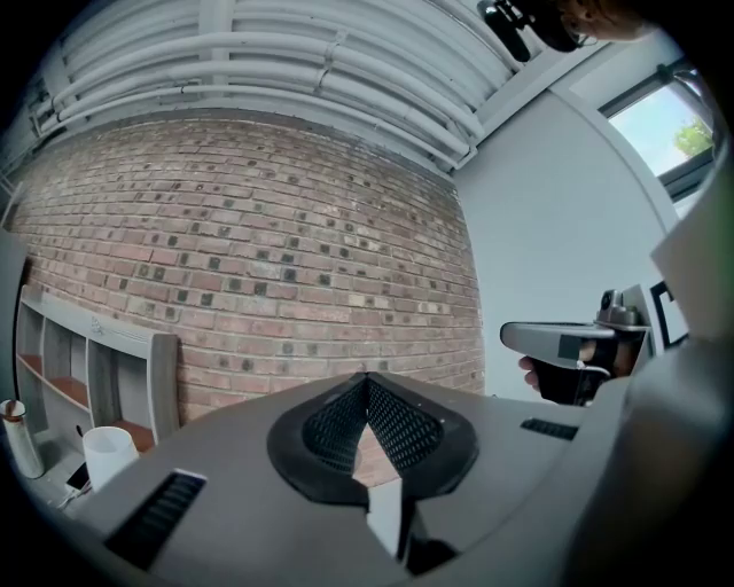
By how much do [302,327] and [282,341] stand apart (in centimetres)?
7.1

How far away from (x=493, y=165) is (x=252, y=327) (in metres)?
1.624

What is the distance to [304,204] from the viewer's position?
0.605 m

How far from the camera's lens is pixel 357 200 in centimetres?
71.9

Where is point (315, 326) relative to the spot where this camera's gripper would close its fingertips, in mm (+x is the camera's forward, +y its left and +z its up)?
(418, 159, -60)

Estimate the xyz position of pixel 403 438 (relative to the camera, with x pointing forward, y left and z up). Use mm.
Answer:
(66, -18, -70)

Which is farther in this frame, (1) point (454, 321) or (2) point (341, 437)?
(1) point (454, 321)

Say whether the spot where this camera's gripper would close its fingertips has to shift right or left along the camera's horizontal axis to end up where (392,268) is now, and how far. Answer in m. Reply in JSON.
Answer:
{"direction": "right", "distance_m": 0.111}

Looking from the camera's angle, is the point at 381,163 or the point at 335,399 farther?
the point at 381,163

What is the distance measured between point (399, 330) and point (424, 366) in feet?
0.647

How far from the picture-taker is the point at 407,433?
0.209 ft

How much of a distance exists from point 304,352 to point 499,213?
1284 mm

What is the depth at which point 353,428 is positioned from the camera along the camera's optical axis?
8.4 cm

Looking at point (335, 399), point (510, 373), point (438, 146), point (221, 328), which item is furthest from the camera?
point (438, 146)

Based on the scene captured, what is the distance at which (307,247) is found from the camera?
0.575 metres

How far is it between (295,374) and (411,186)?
109.1 centimetres

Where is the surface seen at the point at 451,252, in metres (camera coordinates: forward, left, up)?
(0.921, -0.498, 0.213)

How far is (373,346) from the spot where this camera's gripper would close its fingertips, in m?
0.504

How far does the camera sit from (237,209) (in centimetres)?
49.4

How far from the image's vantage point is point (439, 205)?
1000 mm

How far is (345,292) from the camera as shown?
595mm

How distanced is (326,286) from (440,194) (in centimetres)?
103.6

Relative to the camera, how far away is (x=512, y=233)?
2.635ft

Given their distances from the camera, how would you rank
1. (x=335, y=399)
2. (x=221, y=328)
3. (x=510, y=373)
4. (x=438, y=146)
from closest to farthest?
1. (x=335, y=399)
2. (x=221, y=328)
3. (x=510, y=373)
4. (x=438, y=146)

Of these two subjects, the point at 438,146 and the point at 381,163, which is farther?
the point at 438,146

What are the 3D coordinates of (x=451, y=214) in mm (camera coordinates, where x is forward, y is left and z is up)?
(1030, -578, 499)

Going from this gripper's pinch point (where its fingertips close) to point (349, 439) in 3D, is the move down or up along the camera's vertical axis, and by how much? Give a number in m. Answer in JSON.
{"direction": "down", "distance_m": 0.030}
